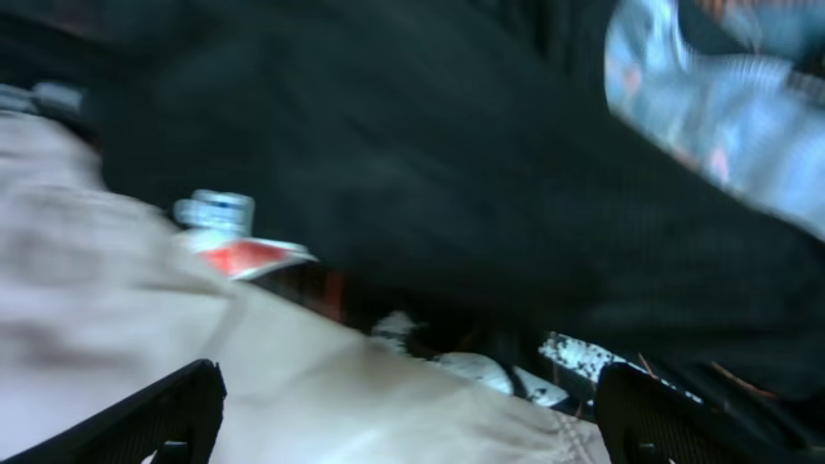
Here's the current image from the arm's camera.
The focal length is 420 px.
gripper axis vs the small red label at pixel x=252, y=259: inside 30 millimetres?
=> no
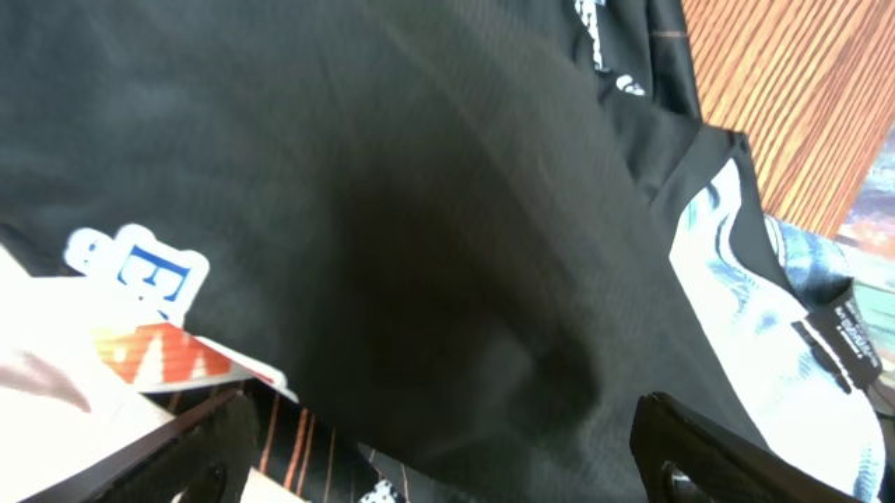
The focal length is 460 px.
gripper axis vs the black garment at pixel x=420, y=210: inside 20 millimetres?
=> no
